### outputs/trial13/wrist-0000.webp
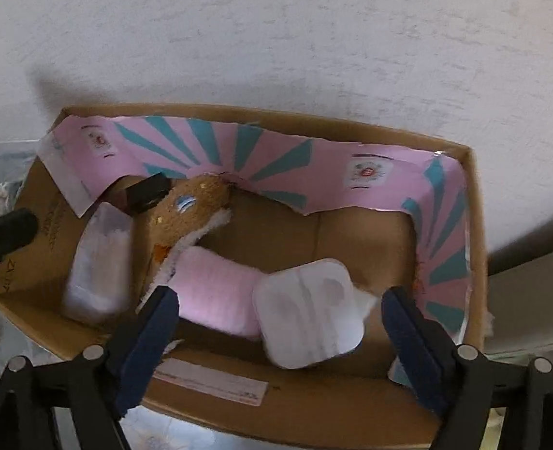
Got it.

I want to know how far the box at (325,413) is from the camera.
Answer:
about 12.6 cm
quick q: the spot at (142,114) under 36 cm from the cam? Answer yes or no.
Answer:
yes
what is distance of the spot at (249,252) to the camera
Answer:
about 21.9 cm
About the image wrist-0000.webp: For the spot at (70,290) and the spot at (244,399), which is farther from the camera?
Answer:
the spot at (70,290)
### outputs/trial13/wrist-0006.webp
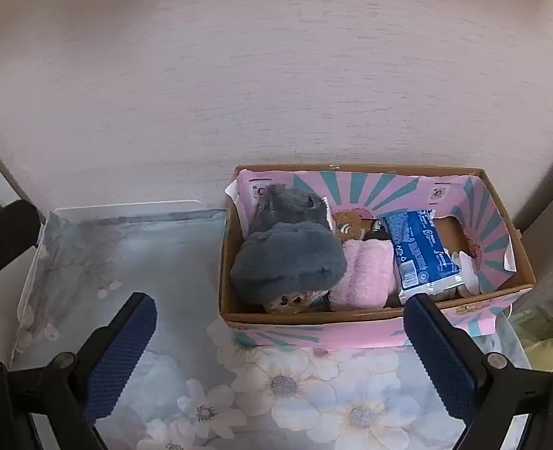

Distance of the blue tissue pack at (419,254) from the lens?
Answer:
about 33.4 cm
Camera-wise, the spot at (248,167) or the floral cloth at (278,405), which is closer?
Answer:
the floral cloth at (278,405)
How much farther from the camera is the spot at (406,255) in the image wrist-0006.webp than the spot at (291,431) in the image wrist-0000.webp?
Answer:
22.9 cm
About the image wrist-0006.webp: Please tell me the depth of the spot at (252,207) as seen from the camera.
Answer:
about 34.9 cm
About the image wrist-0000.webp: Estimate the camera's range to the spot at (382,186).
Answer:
about 18.8 cm
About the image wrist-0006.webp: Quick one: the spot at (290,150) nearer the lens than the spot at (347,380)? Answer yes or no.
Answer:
no
